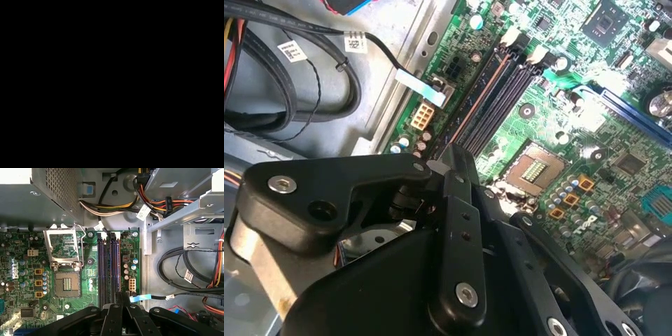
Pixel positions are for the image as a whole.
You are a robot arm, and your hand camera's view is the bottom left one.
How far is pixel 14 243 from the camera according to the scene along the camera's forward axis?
221 millimetres

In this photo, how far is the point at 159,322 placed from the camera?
101 millimetres

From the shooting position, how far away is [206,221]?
0.185m

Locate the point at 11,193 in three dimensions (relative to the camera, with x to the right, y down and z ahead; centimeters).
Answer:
(-6.9, -4.1, 9.5)

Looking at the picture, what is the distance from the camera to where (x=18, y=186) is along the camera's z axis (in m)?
0.084

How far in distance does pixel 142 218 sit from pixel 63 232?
4.58 inches

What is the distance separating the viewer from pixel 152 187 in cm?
17.0

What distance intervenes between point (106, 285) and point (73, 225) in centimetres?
10.4

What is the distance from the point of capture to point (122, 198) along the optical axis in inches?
9.10

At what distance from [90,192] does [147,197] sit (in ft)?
0.309

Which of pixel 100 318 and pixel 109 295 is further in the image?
pixel 109 295

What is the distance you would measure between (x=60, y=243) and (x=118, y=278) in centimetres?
10.8

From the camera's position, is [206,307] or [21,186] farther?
[206,307]

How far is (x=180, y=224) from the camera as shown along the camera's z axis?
0.580ft

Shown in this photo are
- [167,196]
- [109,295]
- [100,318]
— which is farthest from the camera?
[109,295]

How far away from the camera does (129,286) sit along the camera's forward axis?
0.703 ft

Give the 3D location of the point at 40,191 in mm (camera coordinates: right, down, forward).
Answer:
(-48, -42, 92)
